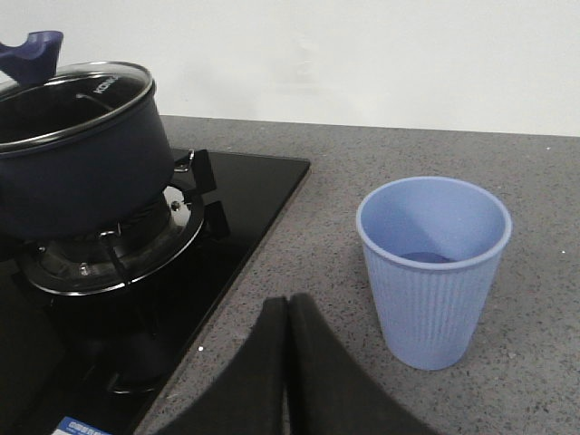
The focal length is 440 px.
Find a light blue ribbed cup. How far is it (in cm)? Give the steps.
Location: (436, 233)
Edge pixels: (387, 345), (450, 178)
Size in the image = sqrt((450 - 387)**2 + (345 - 178)**2) = 178 px
True size ~ 11.8 cm
Depth = focal length * true size / size in the image = 440 * 11.8 / 178 = 29.2 cm
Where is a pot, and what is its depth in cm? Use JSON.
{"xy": [85, 154], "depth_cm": 31.6}
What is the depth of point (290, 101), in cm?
60.4
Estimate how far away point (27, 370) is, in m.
0.33
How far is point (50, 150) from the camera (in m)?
0.30
